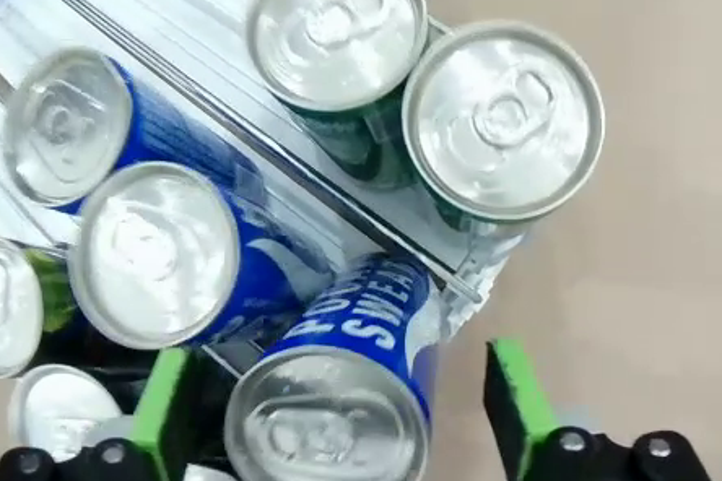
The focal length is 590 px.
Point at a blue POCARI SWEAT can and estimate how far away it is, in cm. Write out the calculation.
Position in the image: (176, 260)
Opposite edges: (151, 348), (232, 194)
Size in pixels = √((232 - 151)² + (348 - 194)²) = 174 px
True size ≈ 4.8 cm
Distance = focal length × true size / size in pixels = 590 × 4.8 / 174 = 16.3 cm
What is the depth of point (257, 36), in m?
0.162
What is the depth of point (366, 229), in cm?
28.4
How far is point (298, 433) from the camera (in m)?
0.136
